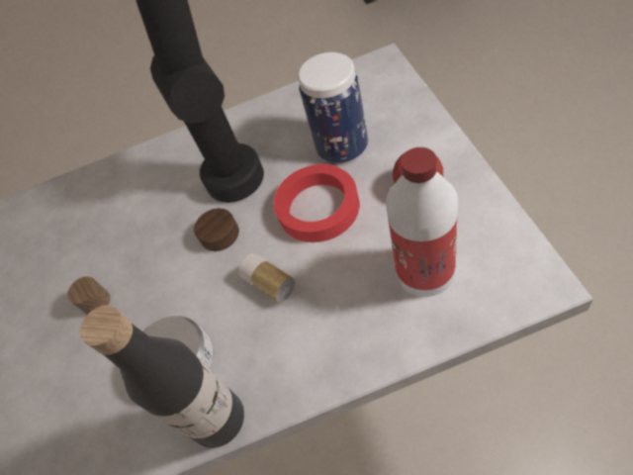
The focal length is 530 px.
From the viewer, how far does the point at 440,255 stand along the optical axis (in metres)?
0.517

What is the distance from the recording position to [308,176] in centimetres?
68.6

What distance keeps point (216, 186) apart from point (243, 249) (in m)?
0.094

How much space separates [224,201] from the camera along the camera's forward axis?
2.334ft

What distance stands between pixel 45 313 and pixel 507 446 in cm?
89.3

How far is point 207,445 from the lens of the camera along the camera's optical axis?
0.528 meters

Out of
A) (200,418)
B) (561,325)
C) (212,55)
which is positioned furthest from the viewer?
(212,55)

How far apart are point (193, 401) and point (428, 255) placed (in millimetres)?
253

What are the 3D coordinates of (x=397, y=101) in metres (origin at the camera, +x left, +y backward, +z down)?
(-0.116, -0.762, -0.196)

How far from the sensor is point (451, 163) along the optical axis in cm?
67.9

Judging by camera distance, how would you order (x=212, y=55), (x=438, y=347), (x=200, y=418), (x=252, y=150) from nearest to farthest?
(x=200, y=418) → (x=438, y=347) → (x=252, y=150) → (x=212, y=55)

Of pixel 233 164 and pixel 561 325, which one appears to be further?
pixel 561 325

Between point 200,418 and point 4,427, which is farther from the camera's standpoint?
point 4,427

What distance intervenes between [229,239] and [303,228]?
0.098 meters

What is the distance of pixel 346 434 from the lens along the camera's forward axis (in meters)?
1.143

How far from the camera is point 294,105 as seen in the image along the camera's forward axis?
80.1 cm

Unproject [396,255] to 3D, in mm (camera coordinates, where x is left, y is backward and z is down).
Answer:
(-82, -546, 19)

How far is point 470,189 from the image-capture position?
0.651 meters

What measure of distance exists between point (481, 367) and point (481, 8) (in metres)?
1.312

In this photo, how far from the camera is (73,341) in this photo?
0.641 metres

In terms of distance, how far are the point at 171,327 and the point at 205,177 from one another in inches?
8.45

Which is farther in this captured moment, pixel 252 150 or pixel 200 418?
pixel 252 150

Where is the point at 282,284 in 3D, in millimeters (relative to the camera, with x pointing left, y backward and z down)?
(38, -592, 53)
